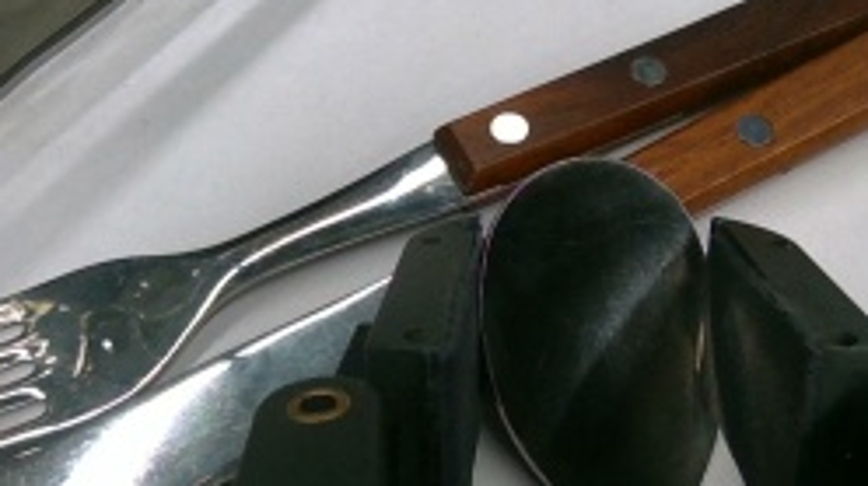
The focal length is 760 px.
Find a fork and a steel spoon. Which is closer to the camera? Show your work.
Fork: at (134, 302), depth ≈ 10.9 cm
Steel spoon: at (593, 323), depth ≈ 8.7 cm
Compare the depths: 8.7 < 10.9
Closer to the camera: steel spoon
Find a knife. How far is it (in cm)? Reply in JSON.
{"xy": [838, 85], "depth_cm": 13.1}
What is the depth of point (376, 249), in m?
0.118
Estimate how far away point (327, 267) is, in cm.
11.6
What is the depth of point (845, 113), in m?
0.129
